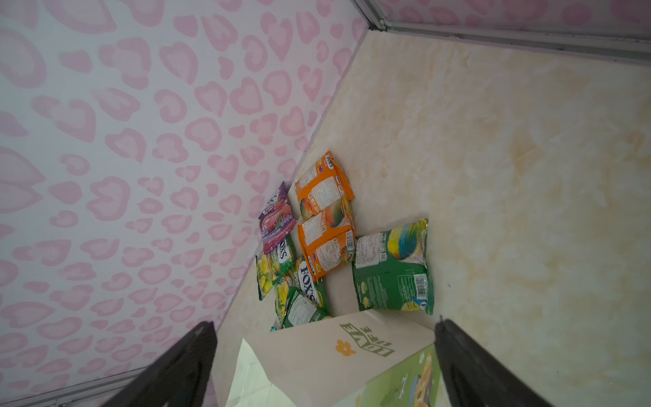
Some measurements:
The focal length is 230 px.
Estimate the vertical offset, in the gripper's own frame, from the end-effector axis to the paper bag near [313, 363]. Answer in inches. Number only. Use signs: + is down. 5.5
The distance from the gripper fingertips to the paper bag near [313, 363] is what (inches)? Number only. 6.1
